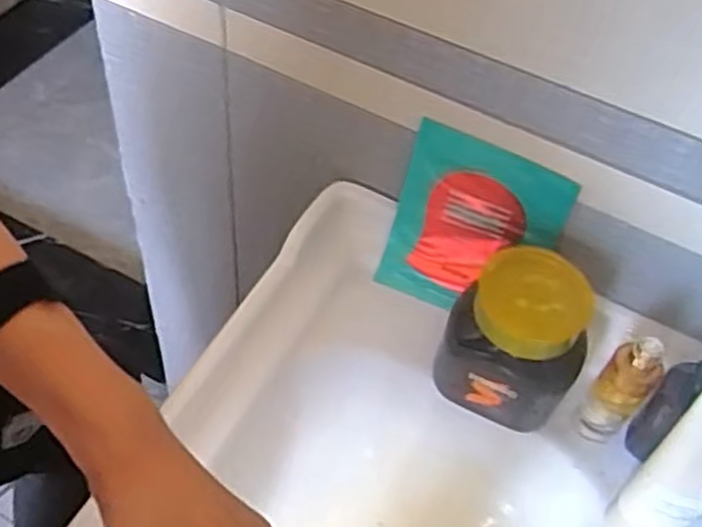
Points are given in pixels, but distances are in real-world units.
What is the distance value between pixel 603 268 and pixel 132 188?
1.952 feet

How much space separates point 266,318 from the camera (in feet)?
2.435

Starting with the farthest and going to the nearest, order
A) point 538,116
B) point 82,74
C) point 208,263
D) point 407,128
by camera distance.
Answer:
point 82,74
point 208,263
point 407,128
point 538,116

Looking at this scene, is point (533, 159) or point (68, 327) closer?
point (68, 327)

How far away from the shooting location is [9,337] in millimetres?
328

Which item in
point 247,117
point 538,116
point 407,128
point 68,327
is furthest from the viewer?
point 247,117

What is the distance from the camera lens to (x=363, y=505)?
0.726 metres

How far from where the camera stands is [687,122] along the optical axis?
57.4 centimetres

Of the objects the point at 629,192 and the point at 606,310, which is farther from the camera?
the point at 606,310

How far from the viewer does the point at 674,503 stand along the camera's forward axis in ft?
1.818

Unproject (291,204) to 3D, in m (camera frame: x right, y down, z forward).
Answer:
(-0.065, -0.065, 0.851)

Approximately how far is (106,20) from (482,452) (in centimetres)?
57.2

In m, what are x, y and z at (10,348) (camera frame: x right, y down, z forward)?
(-0.146, 0.036, 0.328)

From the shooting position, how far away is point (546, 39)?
591 mm

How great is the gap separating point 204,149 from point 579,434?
49.6 cm

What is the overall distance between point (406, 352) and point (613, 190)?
232 millimetres

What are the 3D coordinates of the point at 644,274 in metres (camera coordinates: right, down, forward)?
(0.257, 0.010, 0.689)

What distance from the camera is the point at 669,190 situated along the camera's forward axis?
2.025 ft

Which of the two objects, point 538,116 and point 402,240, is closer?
point 538,116

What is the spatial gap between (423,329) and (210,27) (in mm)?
352

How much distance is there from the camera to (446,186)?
71.5 cm

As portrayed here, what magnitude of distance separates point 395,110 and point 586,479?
0.357 m

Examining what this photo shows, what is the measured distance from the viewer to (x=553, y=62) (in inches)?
23.59
